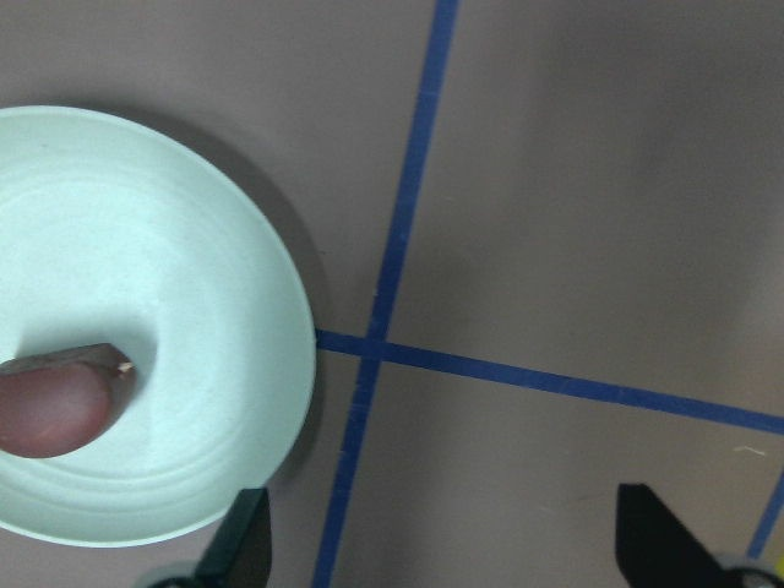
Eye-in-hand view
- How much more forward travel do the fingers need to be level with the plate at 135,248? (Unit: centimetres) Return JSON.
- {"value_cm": 10}
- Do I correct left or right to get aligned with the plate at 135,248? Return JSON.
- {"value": "left"}
